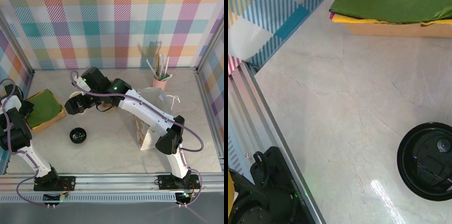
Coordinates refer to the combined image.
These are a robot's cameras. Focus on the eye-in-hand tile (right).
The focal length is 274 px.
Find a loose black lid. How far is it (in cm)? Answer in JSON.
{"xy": [436, 161], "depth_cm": 33.9}
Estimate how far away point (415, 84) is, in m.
0.396
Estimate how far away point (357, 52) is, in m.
0.459
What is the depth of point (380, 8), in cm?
38.7
